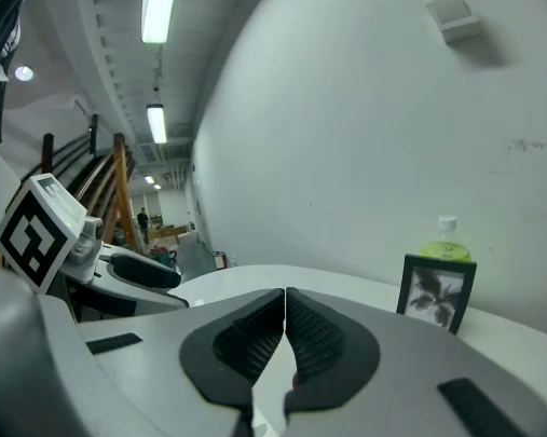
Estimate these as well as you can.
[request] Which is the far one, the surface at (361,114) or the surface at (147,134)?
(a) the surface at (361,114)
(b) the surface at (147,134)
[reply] (b)
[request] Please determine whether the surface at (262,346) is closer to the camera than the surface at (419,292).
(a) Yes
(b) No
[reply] (a)
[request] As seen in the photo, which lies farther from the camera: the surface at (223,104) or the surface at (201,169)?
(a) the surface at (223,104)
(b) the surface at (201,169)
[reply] (b)
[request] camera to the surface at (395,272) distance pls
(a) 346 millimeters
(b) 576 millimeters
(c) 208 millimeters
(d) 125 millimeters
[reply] (a)
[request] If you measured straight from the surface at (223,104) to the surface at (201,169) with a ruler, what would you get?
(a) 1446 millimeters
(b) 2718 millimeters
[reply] (a)
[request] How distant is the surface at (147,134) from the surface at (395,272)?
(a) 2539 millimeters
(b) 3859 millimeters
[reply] (b)
